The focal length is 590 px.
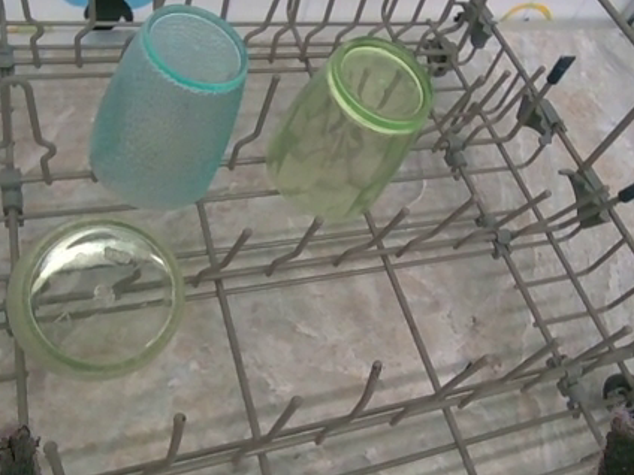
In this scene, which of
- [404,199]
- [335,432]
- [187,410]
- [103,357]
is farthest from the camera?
[404,199]

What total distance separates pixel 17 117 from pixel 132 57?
0.182 m

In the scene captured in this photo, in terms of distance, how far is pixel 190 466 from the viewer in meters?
0.280

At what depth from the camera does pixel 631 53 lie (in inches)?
26.50

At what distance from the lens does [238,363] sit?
1.041 ft

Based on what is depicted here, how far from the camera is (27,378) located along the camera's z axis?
31.9 cm

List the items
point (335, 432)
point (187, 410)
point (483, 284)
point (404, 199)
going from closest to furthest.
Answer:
point (335, 432), point (187, 410), point (483, 284), point (404, 199)

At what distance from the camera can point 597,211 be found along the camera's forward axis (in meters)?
0.384

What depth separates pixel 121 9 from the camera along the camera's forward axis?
0.517 m

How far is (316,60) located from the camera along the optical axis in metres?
0.528

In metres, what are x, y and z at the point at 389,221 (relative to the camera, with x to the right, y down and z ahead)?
(0.055, -0.012, 0.444)

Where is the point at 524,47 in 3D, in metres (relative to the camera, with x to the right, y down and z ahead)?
(0.220, -0.202, 0.627)

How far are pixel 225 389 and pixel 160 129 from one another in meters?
0.153

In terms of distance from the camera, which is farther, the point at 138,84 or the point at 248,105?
the point at 248,105

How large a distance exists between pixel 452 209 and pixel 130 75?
0.897 feet

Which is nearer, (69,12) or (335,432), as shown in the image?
(335,432)

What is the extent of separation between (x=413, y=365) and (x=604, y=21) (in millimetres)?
592

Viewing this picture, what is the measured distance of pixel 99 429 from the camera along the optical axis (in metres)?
0.312

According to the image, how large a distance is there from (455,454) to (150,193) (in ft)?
0.782

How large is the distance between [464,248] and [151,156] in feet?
0.810

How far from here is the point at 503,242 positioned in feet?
1.323

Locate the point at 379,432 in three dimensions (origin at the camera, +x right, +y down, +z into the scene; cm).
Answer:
(3.7, 11.7, 34.8)

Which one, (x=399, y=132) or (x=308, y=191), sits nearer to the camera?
(x=399, y=132)
